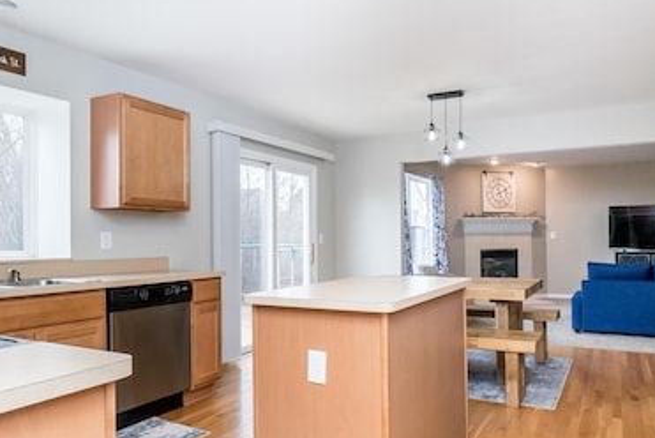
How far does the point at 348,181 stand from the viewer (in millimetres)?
6254

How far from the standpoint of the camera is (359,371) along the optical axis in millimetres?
1813

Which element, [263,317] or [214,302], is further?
[214,302]

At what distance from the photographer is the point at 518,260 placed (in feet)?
27.8

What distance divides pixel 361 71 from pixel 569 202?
619cm

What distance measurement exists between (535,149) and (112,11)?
4.02 metres

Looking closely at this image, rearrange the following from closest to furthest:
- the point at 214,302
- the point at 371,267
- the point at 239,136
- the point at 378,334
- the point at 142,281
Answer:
1. the point at 378,334
2. the point at 142,281
3. the point at 214,302
4. the point at 239,136
5. the point at 371,267

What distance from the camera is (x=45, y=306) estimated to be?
264 centimetres

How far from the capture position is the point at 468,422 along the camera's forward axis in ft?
9.52

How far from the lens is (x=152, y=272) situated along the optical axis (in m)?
3.81

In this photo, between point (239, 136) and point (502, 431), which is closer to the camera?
point (502, 431)

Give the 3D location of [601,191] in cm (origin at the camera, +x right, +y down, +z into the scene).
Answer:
(472, -46, 820)

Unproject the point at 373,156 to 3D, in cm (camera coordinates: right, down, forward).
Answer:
(58, -75, 608)

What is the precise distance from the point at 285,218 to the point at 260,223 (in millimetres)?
427

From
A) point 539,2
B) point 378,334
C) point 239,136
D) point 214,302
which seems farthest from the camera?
point 239,136

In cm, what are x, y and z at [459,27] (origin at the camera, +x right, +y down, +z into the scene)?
(80, -114, 297)

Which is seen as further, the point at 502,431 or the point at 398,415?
the point at 502,431

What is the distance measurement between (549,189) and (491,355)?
5112 mm

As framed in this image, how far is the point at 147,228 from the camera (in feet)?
12.9

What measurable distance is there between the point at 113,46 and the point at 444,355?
2.85 meters

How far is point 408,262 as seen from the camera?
6.47 metres

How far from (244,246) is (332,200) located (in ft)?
5.46

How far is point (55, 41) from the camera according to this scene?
3342mm
